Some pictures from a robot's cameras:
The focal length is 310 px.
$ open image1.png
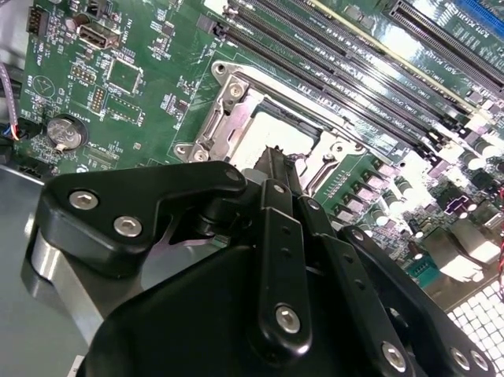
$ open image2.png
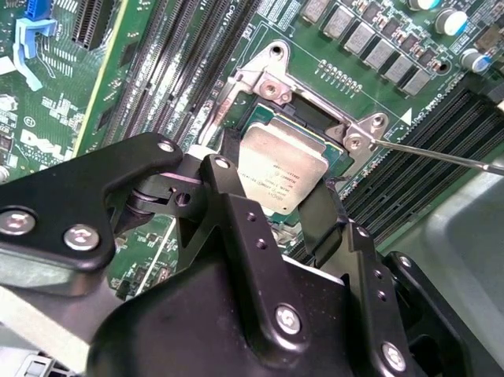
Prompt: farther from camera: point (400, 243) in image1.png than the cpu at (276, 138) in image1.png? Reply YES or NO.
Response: YES

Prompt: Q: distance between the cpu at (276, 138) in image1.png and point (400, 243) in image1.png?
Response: 13.0 centimeters

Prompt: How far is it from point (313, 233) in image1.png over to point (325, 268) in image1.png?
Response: It comes to 1.7 centimeters.

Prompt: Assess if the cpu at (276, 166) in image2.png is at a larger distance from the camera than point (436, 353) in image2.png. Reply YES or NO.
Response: YES

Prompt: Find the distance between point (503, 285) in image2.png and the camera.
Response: Its depth is about 12.9 centimeters.

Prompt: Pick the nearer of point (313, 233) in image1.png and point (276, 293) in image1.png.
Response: Point (276, 293) in image1.png is nearer.

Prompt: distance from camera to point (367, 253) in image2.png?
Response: The depth is 10.4 centimeters.

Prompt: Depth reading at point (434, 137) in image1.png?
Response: Somewhere near 17.8 centimeters.

